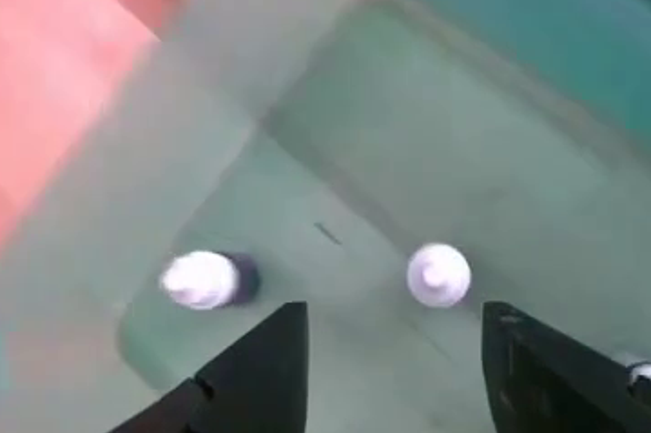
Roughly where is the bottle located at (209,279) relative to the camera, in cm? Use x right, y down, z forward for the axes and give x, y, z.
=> (-3.8, 1.6, 17.1)
